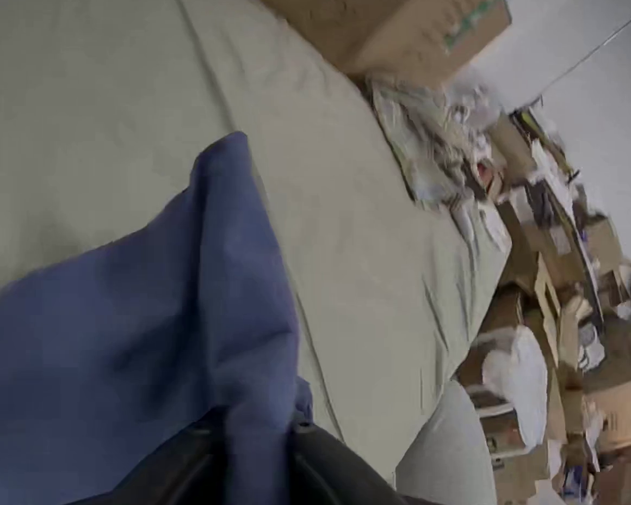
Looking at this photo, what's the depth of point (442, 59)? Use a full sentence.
From the viewpoint of this photo, point (442, 59) is 0.802 m away.
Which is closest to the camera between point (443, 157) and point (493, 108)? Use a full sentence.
Of point (443, 157) and point (493, 108), the camera is closer to point (443, 157).
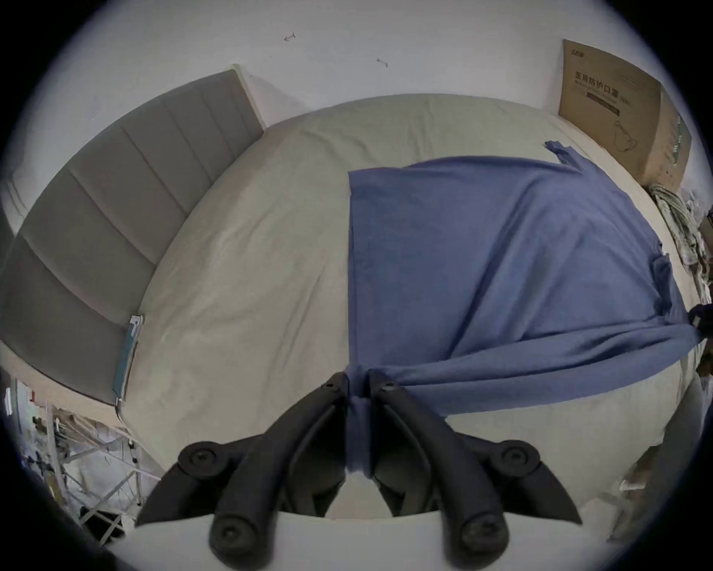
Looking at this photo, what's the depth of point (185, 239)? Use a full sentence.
From the viewpoint of this photo, point (185, 239) is 0.348 m away.
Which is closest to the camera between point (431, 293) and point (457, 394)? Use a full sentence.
Of point (431, 293) and point (457, 394), the camera is closer to point (457, 394).
